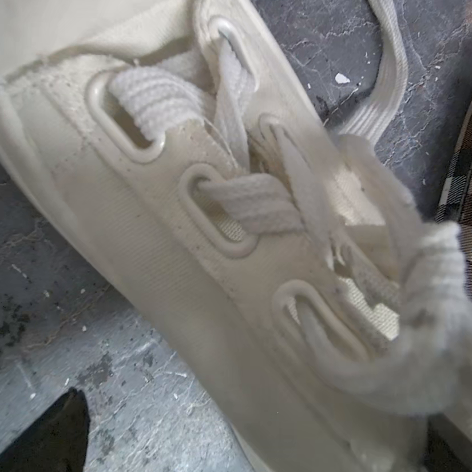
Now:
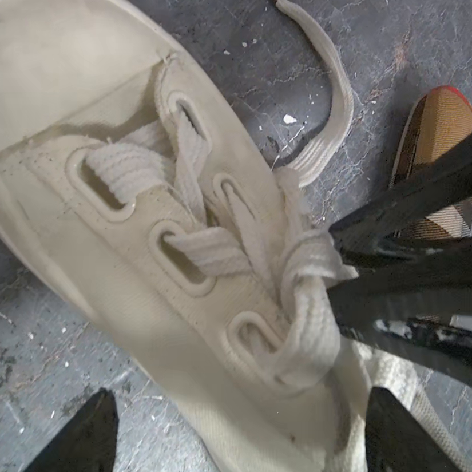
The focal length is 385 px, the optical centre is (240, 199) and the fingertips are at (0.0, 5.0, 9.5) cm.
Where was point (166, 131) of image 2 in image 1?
[206, 61]
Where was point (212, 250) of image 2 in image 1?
[255, 202]
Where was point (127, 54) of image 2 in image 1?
out of view
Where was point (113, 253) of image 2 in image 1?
[137, 199]
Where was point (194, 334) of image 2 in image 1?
[228, 303]
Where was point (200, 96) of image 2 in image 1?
[246, 27]
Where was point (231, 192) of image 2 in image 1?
[282, 135]
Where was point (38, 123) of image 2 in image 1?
[54, 38]
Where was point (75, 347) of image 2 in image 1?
[94, 311]
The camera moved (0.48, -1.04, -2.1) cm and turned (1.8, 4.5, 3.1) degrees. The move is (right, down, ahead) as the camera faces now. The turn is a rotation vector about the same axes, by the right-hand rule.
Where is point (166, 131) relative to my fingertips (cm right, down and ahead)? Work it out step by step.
Same point in image 1: (206, 61)
Lens distortion: small
Without the rotation = (206, 61) rotated by (-1.8, -4.5, -3.1) degrees = (169, 76)
Shift in y = 76 - 131 = -55 px
Pixels from centre = 76 - 199 = -123 px
Depth = (focal length * move down - pixels from centre * move ahead) / shift = (385 * (-1.04) - (-123) * (-2.1)) / (-55) = (-400.4 - 258.3) / (-55) = -658.7 / (-55) = 12.0 cm
Right of the camera = (x - centre x) * depth / focal length = (166 - 240) * 12.0 / 385 = -2.3 cm
Down from the camera = (y - centre y) * depth / focal length = (131 - 199) * 12.0 / 385 = -2.1 cm
From the fingertips = (right, down, depth) - fingertips = (-2.3, -2.1, 12.0) - (0.0, 5.0, 9.5) = (-2.3, -7.1, 2.5) cm
Between the fingers? no
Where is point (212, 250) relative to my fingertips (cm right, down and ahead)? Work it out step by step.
Same point in image 1: (255, 202)
Lens distortion: small
Without the rotation = (255, 202) rotated by (-1.8, -4.5, -3.1) degrees = (225, 214)
Shift in y = 214 - 250 = -36 px
Pixels from centre = 214 - 199 = 15 px
Depth = (focal length * move down - pixels from centre * move ahead) / shift = (385 * (-1.04) - 15 * (-2.1)) / (-36) = (-400.4 - (-31.5)) / (-36) = -368.9 / (-36) = 10.2 cm
Right of the camera = (x - centre x) * depth / focal length = (212 - 240) * 10.2 / 385 = -0.7 cm
Down from the camera = (y - centre y) * depth / focal length = (250 - 199) * 10.2 / 385 = 1.4 cm
From the fingertips = (right, down, depth) - fingertips = (-0.7, 1.4, 10.2) - (0.0, 5.0, 9.5) = (-0.7, -3.6, 0.7) cm
Between the fingers? no
